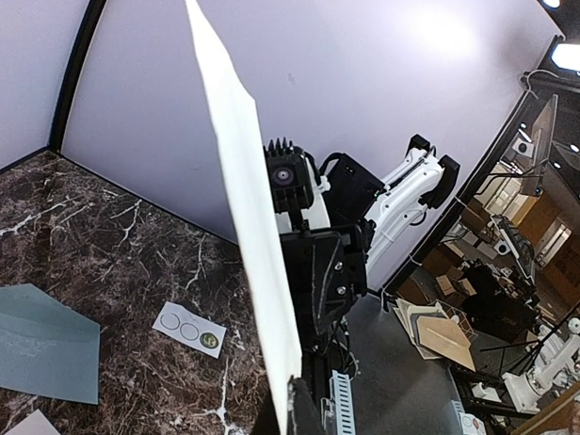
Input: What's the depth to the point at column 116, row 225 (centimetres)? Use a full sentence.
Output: The estimated depth of the point at column 116, row 225 from the camera is 58.7 centimetres.
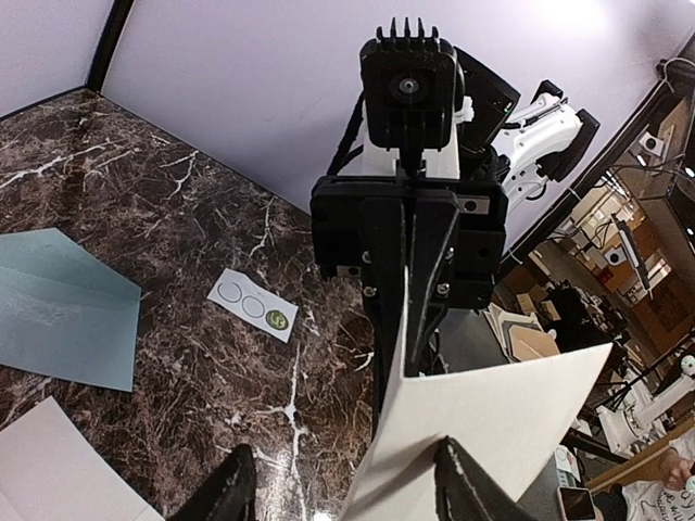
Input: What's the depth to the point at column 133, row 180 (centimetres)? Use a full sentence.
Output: The estimated depth of the point at column 133, row 180 from the camera is 49.5 centimetres.
